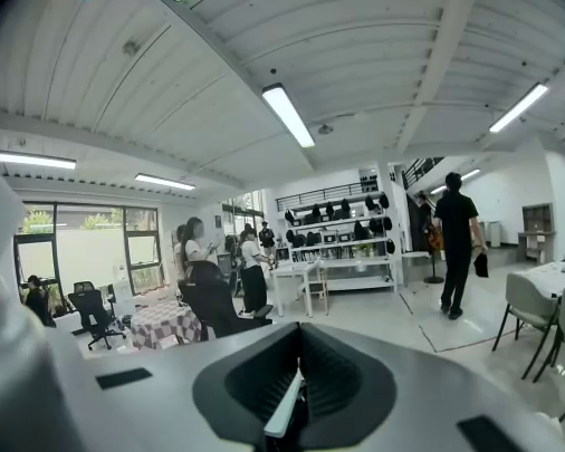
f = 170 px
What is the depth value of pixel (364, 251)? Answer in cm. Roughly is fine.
318 centimetres

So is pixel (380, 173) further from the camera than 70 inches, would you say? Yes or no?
Yes

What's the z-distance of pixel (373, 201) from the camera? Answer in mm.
2880 millimetres

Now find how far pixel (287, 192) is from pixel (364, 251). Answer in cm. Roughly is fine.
371 centimetres

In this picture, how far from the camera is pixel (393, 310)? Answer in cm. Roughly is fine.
196 centimetres

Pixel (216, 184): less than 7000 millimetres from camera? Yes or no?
Yes

